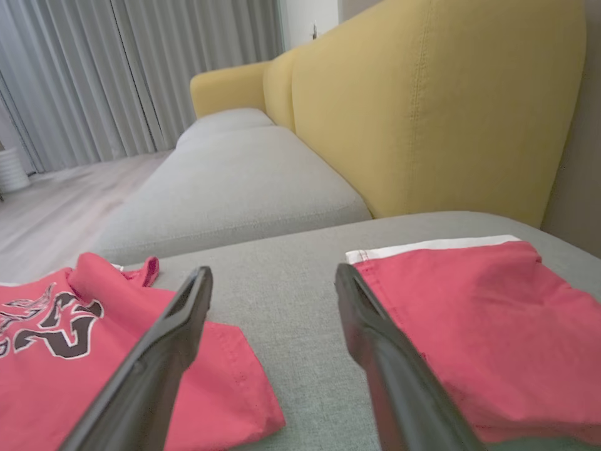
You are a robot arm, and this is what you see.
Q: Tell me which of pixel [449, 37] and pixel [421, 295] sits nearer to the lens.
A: It's pixel [421, 295].
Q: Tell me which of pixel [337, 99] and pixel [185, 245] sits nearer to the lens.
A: It's pixel [185, 245].
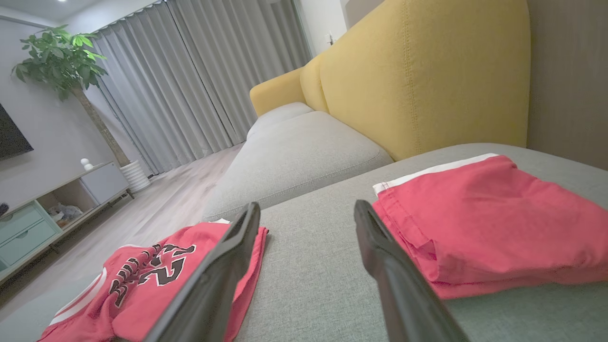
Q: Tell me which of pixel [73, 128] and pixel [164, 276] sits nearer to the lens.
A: It's pixel [164, 276].
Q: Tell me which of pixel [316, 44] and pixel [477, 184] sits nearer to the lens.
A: It's pixel [477, 184].
